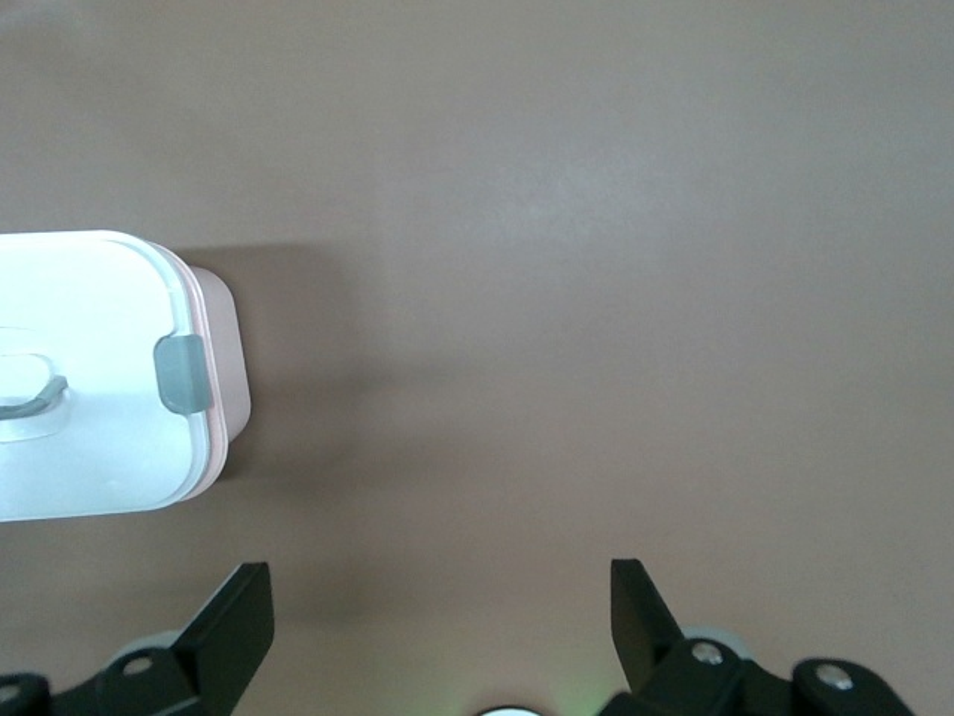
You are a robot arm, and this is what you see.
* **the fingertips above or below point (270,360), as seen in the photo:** Below
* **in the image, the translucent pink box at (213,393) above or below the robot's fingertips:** Above
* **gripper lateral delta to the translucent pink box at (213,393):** Left by 227 millimetres
